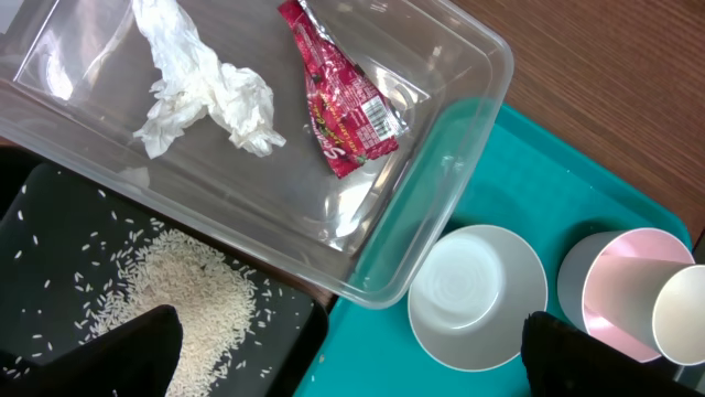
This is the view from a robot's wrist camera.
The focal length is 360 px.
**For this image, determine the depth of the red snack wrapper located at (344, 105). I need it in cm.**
Approximately 28.0 cm

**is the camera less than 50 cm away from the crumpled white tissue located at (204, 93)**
Yep

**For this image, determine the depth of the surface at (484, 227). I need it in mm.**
Approximately 290 mm

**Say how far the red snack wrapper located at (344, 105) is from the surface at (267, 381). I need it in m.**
Approximately 0.245 m

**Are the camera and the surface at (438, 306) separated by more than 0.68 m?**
Nope

